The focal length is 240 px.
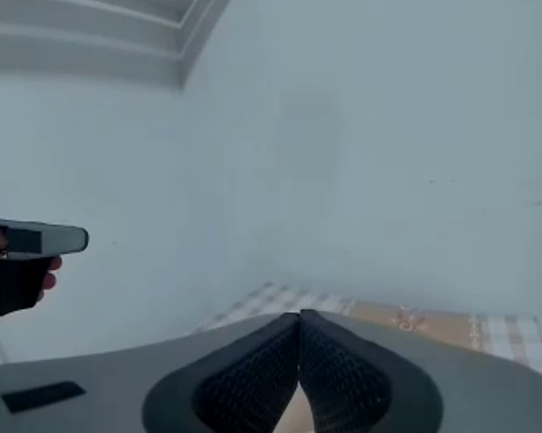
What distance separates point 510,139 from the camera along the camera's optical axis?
1.296 feet

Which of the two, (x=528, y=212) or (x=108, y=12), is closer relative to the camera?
(x=528, y=212)

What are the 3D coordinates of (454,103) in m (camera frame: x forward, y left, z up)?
(0.455, -0.441, 0.270)

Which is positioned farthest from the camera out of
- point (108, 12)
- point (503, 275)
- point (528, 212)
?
point (108, 12)

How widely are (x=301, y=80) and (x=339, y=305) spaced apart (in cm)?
67.7

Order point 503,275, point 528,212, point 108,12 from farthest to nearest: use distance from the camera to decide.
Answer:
point 108,12 → point 503,275 → point 528,212

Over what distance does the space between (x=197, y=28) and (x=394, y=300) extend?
1331mm

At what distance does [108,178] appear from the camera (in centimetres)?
84.6

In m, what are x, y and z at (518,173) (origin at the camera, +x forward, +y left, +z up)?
(0.400, -0.576, 0.089)

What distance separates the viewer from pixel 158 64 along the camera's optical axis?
0.96 metres

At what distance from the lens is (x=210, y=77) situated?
0.93 meters

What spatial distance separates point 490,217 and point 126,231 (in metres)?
1.18

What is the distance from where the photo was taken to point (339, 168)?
2.240 ft

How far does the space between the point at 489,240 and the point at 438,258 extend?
139 mm

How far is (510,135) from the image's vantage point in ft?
1.29

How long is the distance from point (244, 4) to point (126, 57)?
20.99 inches

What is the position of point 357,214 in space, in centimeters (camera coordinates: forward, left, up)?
(67.8, -24.8, 0.5)

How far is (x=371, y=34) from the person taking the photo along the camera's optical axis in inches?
20.75

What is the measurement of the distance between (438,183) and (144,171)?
103.7cm

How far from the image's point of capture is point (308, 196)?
0.77 metres

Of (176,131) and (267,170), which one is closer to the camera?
(267,170)

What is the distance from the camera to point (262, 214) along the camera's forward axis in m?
0.90

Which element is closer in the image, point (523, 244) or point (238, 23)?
point (523, 244)
